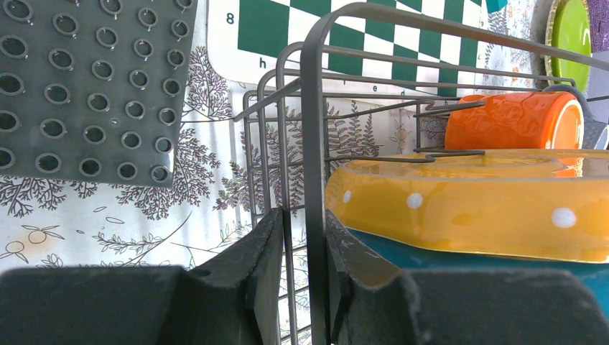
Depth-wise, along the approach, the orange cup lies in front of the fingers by 11.4cm.
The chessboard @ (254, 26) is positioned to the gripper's left.
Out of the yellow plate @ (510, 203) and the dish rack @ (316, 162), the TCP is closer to the dish rack.
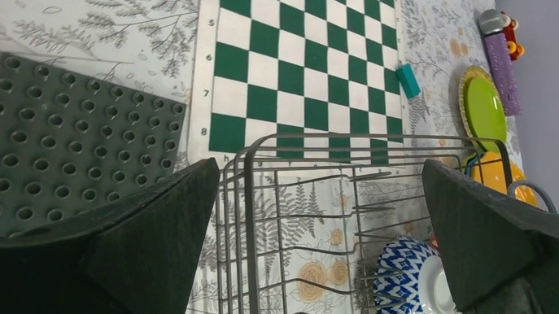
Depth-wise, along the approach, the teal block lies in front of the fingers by 31.6cm.
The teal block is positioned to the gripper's right.
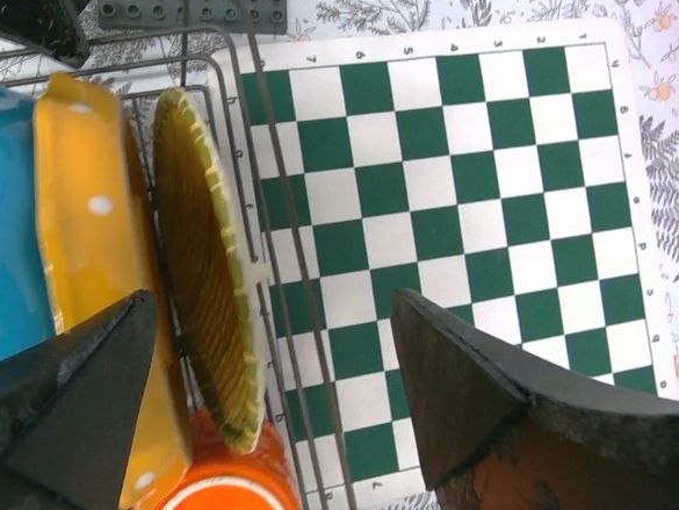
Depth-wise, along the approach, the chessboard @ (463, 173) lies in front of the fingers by 19.4cm.
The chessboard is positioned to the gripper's right.
